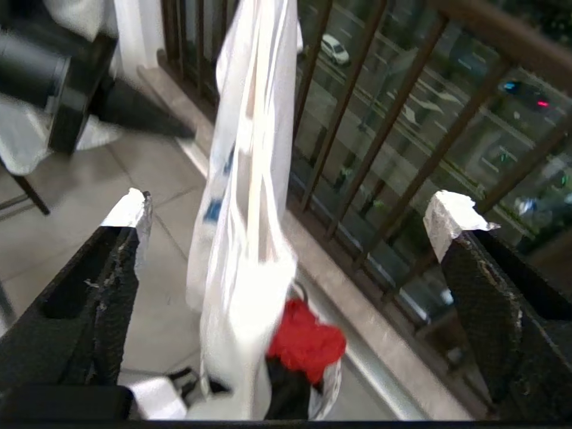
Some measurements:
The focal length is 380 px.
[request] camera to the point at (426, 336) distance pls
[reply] I'd say 100.7 centimetres.
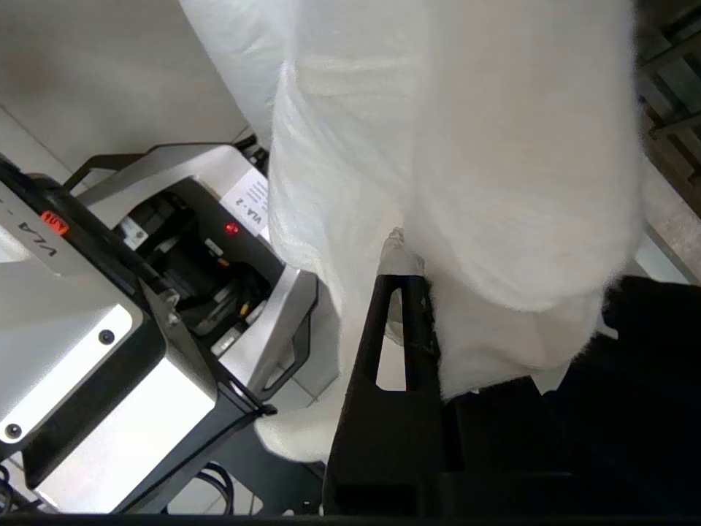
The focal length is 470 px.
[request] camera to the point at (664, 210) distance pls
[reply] I'd say 90.6 centimetres.
